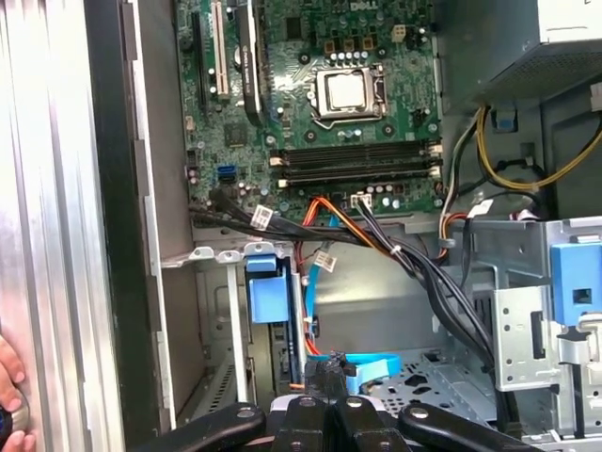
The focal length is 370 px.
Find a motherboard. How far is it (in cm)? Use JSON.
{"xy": [310, 94], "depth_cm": 35.4}
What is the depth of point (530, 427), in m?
0.235
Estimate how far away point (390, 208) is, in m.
0.358
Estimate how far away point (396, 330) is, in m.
0.380
